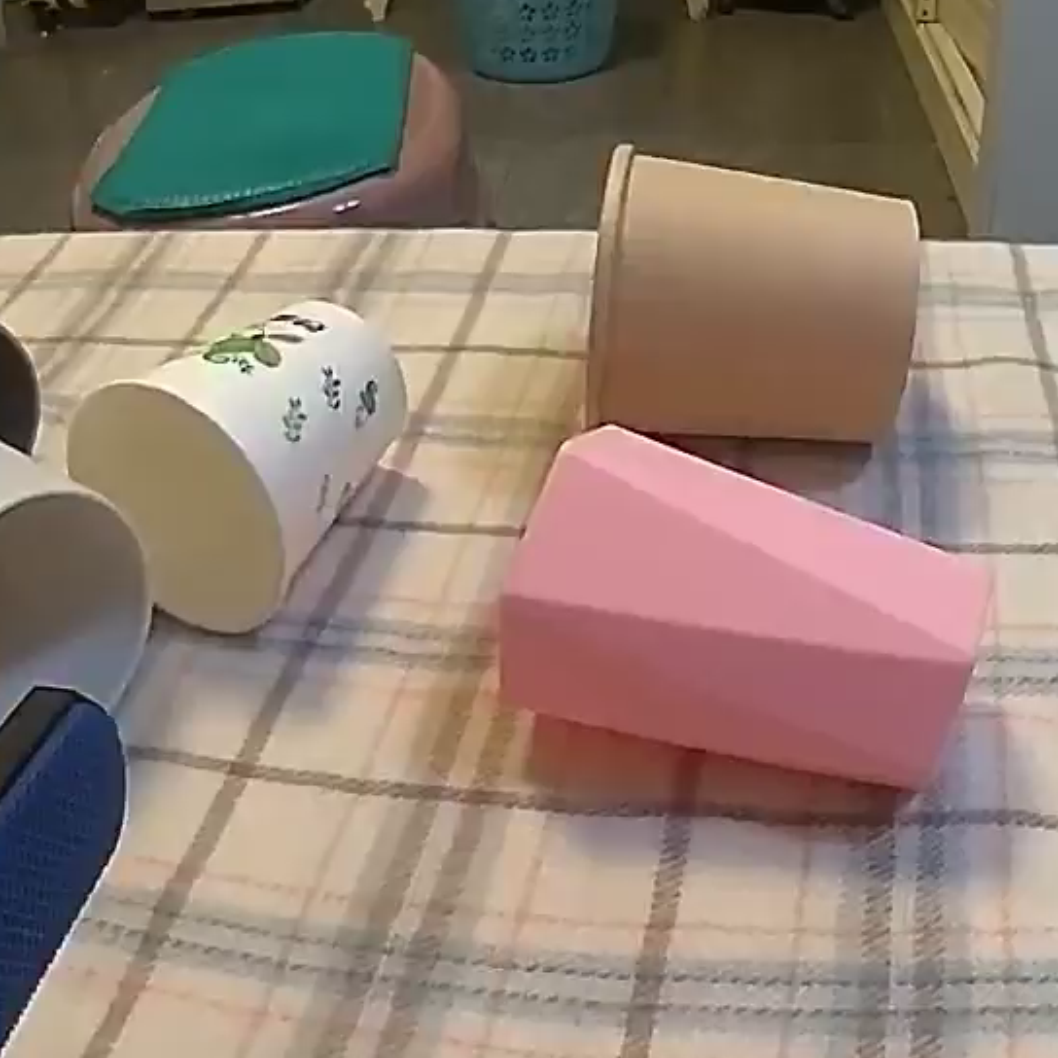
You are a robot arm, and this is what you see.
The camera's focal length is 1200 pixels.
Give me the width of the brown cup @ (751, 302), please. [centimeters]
8.7 cm

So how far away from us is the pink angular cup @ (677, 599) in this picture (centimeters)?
23.8 cm

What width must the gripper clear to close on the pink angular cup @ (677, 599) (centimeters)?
5.8 cm

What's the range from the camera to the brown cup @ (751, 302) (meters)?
0.322 m

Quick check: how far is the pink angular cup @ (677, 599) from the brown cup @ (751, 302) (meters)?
0.108 m

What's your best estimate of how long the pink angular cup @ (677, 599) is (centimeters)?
9.5 cm

